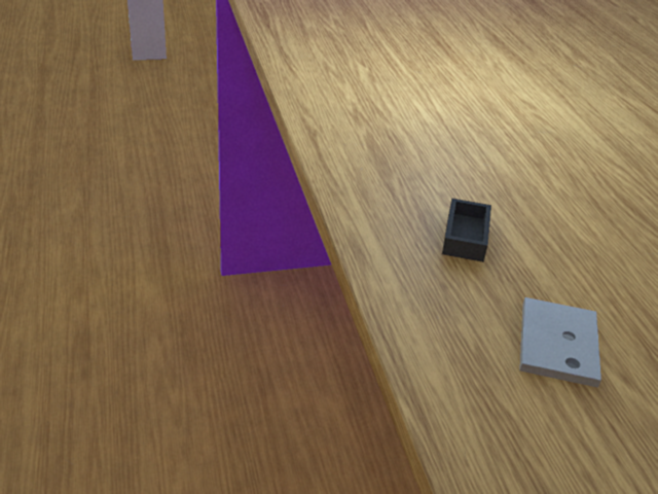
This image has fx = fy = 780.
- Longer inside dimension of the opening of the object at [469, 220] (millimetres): 71mm
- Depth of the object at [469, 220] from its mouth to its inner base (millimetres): 18mm
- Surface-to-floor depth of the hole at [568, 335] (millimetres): 4mm
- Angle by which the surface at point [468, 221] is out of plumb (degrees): 89°
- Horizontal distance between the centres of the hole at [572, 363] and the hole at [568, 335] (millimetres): 38mm
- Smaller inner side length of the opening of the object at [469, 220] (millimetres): 36mm
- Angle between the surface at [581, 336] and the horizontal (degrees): 0°
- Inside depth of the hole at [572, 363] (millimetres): 7mm
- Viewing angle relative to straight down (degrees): 53°
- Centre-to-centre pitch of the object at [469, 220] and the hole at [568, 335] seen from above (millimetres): 185mm
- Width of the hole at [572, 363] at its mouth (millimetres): 14mm
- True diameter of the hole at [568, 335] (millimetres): 13mm
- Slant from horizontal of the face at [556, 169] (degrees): 0°
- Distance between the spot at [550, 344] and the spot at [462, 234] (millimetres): 190mm
